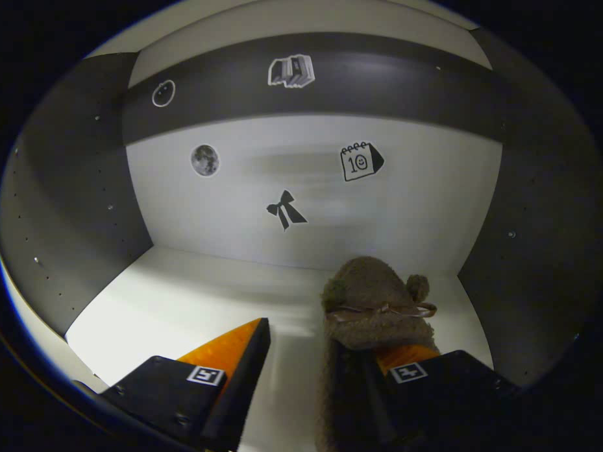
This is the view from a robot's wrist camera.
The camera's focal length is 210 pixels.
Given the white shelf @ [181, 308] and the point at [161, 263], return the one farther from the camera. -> My answer is the point at [161, 263].
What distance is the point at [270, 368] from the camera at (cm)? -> Roughly 13.4 cm.
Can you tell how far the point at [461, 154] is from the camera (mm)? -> It's about 152 mm away.
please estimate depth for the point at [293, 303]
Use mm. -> I'd say 208 mm.
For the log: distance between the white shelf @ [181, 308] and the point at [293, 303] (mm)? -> 130 mm
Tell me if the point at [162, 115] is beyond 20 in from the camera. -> no
